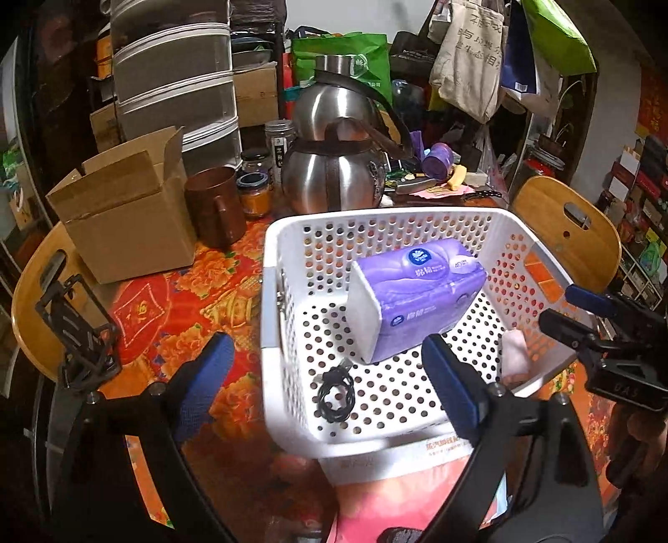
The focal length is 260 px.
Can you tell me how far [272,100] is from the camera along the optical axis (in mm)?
721

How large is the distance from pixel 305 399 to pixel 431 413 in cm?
12.7

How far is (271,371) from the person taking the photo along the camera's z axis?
0.137 metres

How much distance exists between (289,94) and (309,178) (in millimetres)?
678

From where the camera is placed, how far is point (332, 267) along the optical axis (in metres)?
0.293

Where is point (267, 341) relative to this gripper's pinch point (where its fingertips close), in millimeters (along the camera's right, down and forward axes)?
(-36, 12, 21)

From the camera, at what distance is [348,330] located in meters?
0.292

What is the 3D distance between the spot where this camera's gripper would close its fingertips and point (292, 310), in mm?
155

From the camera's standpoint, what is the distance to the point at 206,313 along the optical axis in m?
0.312

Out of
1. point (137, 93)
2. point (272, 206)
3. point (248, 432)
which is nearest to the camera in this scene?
point (248, 432)

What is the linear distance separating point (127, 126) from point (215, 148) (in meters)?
0.186

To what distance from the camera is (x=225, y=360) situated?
104mm

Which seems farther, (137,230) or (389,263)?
(137,230)

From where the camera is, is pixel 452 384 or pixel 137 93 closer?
pixel 452 384

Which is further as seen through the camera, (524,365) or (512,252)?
(512,252)

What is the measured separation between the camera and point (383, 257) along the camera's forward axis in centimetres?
22.7

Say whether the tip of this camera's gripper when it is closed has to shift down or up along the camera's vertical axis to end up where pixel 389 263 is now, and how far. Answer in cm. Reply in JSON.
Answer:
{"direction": "up", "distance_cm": 3.7}

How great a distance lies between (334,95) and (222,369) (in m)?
0.332

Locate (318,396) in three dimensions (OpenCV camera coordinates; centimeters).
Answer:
(-0.8, 12.7, 22.8)

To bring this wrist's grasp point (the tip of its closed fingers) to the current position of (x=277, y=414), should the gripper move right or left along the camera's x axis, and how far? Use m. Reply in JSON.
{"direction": "left", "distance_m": 0.026}

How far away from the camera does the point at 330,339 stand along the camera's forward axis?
0.279 m

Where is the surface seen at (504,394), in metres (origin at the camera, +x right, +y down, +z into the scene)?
(0.061, 0.044, 0.064)

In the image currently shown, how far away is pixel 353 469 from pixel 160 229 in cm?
36.5

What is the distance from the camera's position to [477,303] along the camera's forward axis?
0.308 m

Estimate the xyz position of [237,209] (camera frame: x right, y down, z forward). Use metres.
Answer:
(-0.143, -0.091, 0.392)

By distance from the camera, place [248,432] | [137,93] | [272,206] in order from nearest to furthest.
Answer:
[248,432], [137,93], [272,206]

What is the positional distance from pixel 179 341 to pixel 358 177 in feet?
1.056
